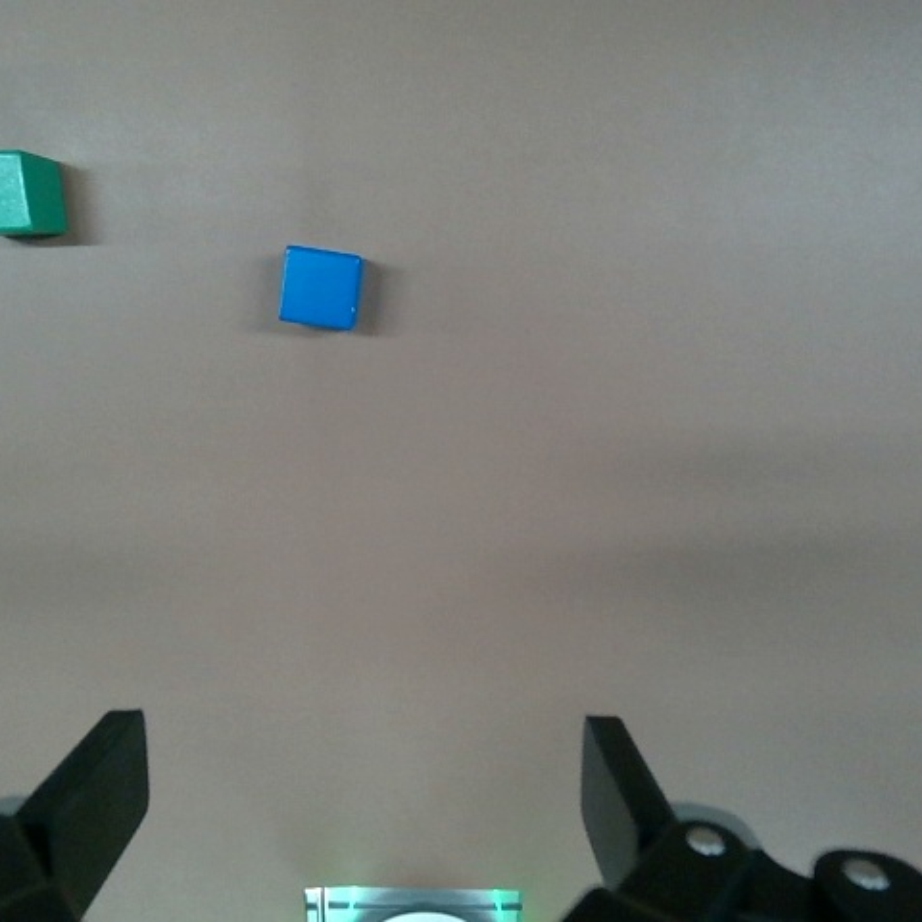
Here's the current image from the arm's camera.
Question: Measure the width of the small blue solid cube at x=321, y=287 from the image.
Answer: roughly 5.0 cm

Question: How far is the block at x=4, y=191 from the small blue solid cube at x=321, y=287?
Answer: roughly 21.2 cm

